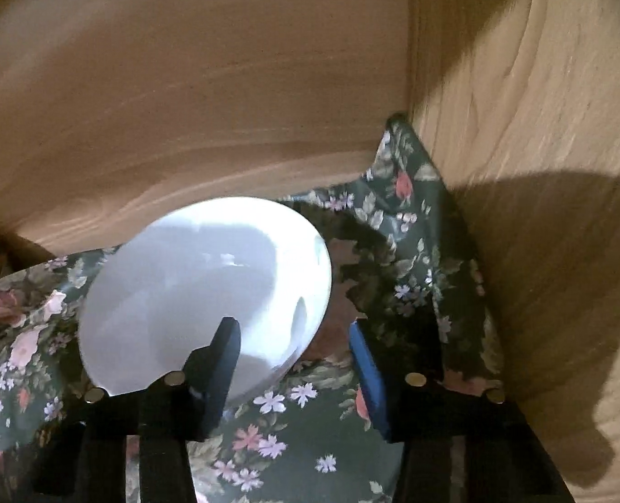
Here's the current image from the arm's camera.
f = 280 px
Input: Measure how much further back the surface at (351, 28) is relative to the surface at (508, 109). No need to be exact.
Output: 2 inches
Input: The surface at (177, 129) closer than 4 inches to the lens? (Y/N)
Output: N
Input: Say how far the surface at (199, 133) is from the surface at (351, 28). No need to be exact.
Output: 5 inches
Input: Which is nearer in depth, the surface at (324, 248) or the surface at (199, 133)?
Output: The surface at (324, 248)
